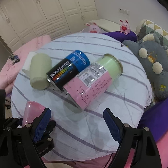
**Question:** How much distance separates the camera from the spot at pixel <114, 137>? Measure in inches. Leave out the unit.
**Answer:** 2.8

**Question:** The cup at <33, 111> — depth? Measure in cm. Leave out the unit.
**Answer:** 13.5

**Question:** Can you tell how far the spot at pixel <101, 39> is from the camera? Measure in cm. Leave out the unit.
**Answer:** 32.4

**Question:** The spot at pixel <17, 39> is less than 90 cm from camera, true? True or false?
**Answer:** false

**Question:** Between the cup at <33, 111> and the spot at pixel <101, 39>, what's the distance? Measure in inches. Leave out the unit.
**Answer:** 14.8

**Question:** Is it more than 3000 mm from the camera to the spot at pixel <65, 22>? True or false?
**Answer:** false

